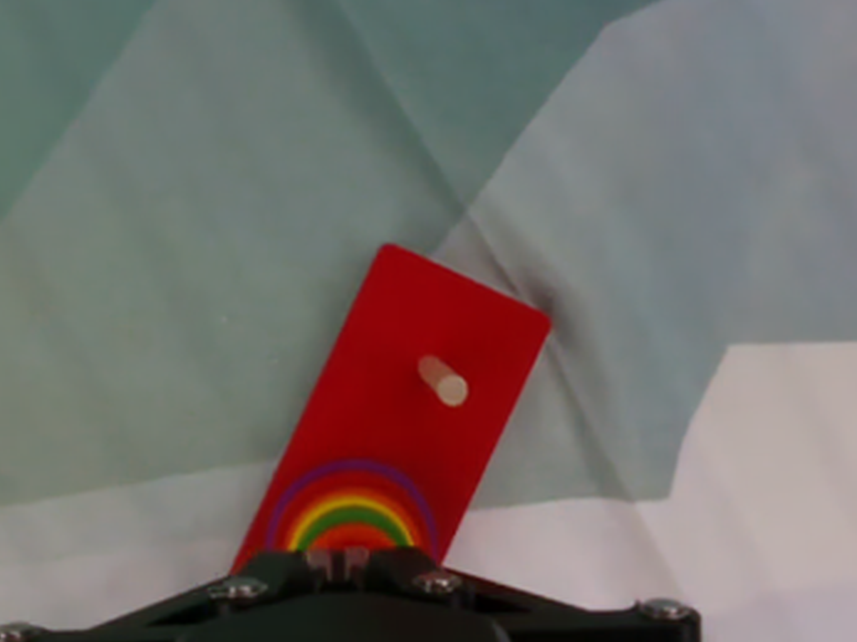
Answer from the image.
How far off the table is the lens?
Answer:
357 millimetres
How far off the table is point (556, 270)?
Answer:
0 millimetres
